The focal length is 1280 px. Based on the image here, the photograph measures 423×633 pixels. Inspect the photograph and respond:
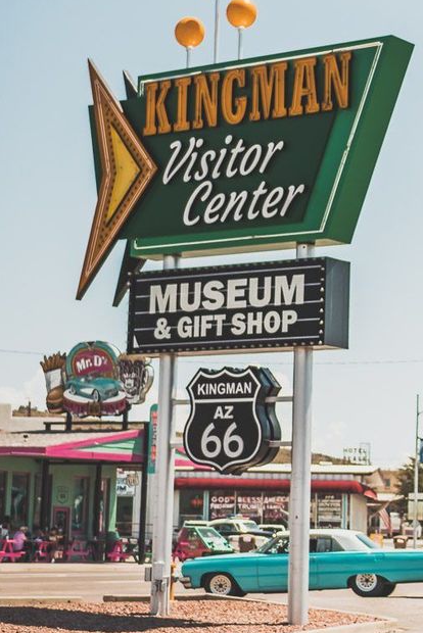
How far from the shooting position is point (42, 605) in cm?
2245

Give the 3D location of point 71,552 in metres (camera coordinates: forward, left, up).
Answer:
(48.02, 5.12, -8.63)

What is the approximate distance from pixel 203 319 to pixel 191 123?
11.4ft

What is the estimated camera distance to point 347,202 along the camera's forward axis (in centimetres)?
2053

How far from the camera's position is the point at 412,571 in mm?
28754

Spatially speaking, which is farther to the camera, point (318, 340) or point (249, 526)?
point (249, 526)

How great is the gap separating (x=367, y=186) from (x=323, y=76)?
1949mm

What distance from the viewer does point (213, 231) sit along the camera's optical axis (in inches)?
863

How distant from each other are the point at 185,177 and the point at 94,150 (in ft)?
7.08

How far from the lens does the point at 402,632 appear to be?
2119 centimetres

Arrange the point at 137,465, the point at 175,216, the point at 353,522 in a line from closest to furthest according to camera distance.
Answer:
the point at 175,216, the point at 137,465, the point at 353,522

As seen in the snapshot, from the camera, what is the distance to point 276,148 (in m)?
21.1

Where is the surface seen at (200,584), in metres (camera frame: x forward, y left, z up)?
(27.00, 0.21, -5.53)

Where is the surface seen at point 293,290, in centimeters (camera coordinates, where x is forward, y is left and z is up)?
(2083, -134, 42)

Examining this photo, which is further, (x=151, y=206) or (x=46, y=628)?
(x=151, y=206)

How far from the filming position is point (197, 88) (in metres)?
22.3

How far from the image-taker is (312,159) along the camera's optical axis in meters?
20.7

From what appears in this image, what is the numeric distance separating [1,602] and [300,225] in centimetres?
843

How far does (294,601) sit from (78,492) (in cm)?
3100

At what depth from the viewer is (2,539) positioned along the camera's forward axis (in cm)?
4500

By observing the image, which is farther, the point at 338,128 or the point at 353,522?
the point at 353,522

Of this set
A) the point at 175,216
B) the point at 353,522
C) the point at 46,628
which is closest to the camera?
the point at 46,628

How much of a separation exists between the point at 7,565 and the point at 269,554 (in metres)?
17.6
